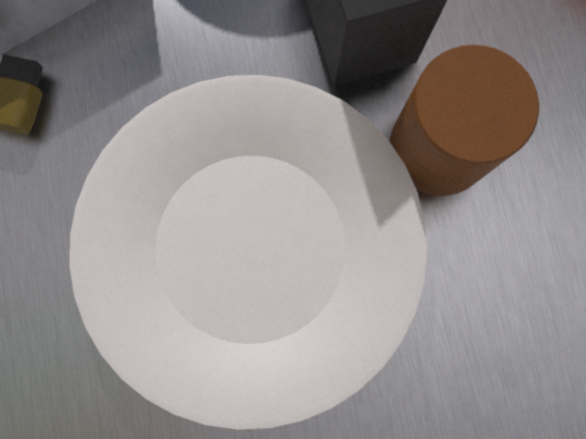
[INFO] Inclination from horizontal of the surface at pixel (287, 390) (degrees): 20°
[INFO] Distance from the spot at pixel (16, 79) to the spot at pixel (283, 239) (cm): 13.2 cm
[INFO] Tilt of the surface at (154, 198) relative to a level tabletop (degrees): 29°
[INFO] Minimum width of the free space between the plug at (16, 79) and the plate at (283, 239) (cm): 3.7 cm
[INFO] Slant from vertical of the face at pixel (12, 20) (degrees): 0°
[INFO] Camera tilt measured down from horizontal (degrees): 80°
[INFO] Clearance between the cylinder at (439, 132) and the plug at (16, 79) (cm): 15.2 cm
